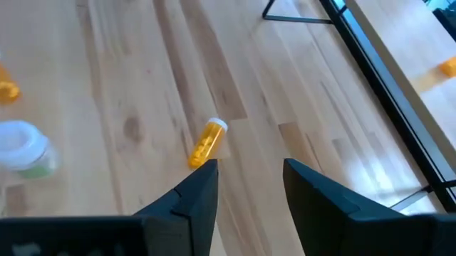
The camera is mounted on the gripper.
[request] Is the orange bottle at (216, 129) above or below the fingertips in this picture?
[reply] Above
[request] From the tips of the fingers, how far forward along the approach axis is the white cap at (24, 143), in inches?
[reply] Around 2.3in
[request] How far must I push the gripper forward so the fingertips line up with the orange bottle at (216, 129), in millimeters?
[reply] Around 168mm
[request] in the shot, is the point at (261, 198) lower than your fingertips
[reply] Yes
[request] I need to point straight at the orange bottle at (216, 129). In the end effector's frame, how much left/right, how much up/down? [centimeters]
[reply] 3.1cm to the left; 4.4cm down
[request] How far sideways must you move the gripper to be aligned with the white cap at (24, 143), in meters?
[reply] 0.165m to the left
